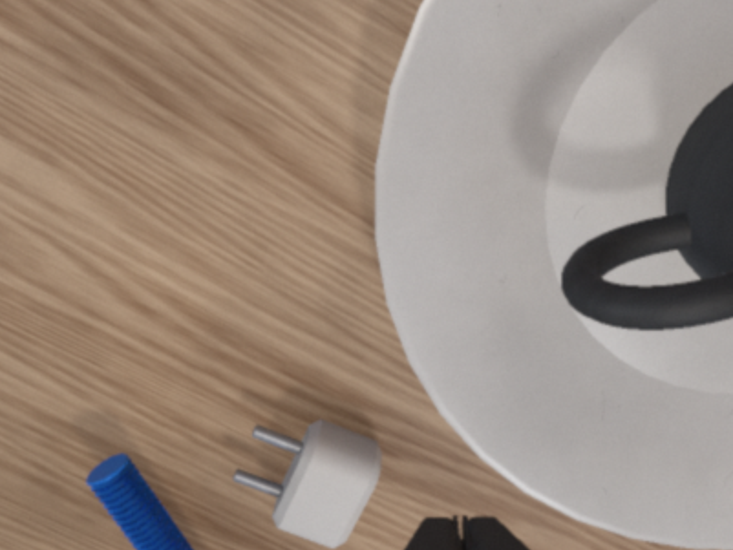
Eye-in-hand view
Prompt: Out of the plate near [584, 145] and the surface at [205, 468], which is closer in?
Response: the plate near [584, 145]

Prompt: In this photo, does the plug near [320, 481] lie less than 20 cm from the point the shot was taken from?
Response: no

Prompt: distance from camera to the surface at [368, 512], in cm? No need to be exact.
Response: roughly 28 cm

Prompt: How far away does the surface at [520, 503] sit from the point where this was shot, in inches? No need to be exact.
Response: roughly 11 in

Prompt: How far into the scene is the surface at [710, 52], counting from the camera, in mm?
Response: roughly 214 mm

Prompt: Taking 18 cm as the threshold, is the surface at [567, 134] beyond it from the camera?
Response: yes

